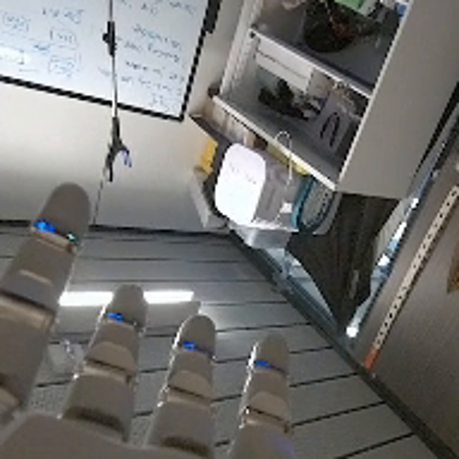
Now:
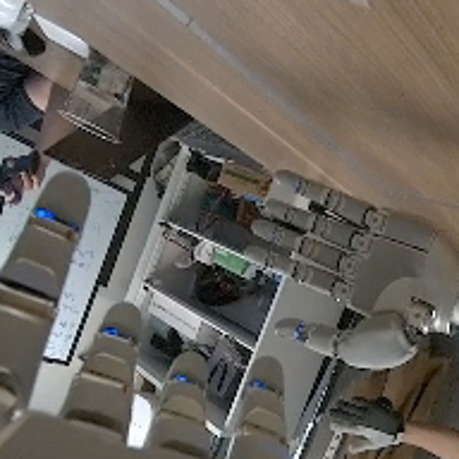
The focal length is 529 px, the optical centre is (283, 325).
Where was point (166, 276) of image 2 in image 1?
[272, 19]
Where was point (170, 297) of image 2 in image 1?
[279, 43]
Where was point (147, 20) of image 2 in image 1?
out of view
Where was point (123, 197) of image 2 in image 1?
out of view
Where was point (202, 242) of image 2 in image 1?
out of view
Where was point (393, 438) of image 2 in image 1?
out of view
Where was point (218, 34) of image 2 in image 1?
out of view
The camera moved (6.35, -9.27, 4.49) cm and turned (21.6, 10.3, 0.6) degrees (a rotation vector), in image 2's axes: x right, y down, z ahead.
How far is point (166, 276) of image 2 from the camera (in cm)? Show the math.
Same point in image 1: (272, 19)
Lens distortion: small, but non-square pixels can throw off triangulation
Depth ≈ 265.2 cm
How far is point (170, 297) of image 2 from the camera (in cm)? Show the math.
Same point in image 1: (279, 43)
Lens distortion: small, but non-square pixels can throw off triangulation
Depth ≈ 248.7 cm
